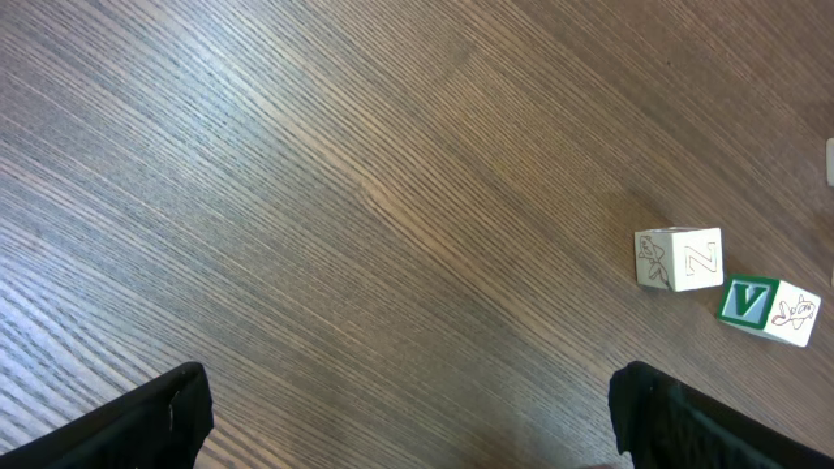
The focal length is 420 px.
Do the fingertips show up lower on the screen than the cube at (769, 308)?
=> Yes.
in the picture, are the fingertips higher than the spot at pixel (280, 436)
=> Yes.
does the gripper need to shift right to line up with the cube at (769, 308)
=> yes
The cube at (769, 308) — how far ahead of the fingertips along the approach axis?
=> Approx. 11.4 cm.
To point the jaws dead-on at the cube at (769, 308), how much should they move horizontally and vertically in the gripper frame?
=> Right by 18.8 cm; down by 6.1 cm.
